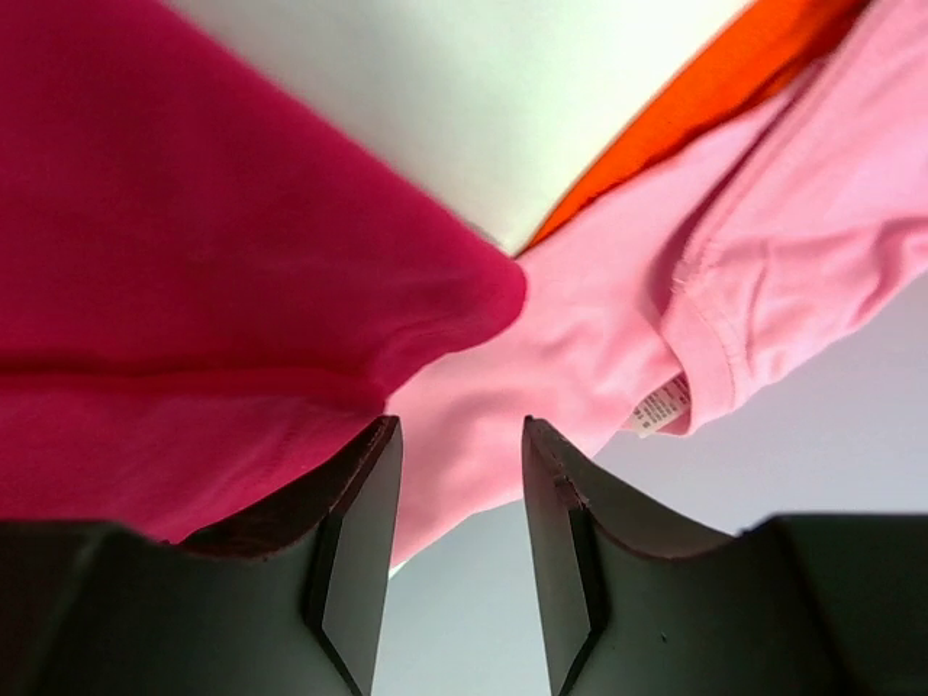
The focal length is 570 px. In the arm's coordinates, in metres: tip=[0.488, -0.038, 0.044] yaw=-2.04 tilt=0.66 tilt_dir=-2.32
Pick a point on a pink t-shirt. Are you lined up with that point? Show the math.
Pink t-shirt: at (756, 247)
Spot straight below the gripper: (405, 358)
Error right in the image: about 0.128 m
Error up in the image: about -0.018 m, after correcting for the viewing angle (in raw pixels, the point is above the landing spot)
Image right, in the arm's axes = (cos(yaw), sin(yaw)) = (cos(-2.04), sin(-2.04)) = (-0.452, -0.892)
Image up, in the arm's axes = (-sin(yaw), cos(yaw)) = (0.892, -0.452)
Move = error right * image right + error up * image up = 0.128 * (-0.452, -0.892) + (-0.018) * (0.892, -0.452) = (-0.074, -0.106) m
Target = tip + move = (0.488, -0.038) + (-0.074, -0.106) = (0.414, -0.144) m
Length of the move = sqrt((-0.074)^2 + (-0.106)^2) = 0.129 m
Lined up (within 0.02 m)? 0.129 >= 0.02, so no
